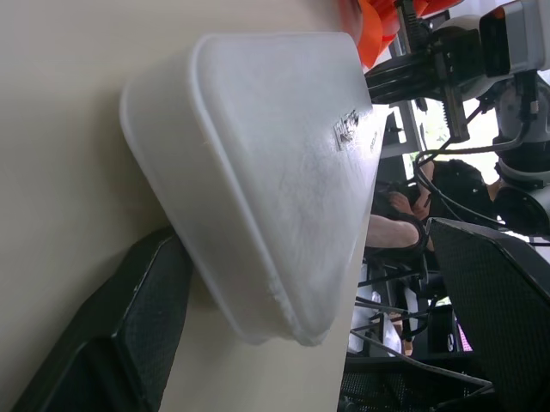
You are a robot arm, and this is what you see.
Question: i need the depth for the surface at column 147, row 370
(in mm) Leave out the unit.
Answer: 63

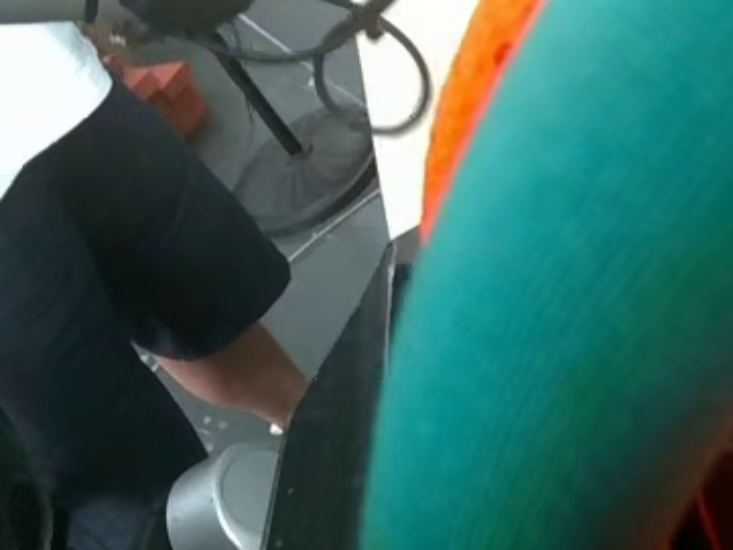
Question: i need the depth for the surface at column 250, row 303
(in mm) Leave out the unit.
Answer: 847

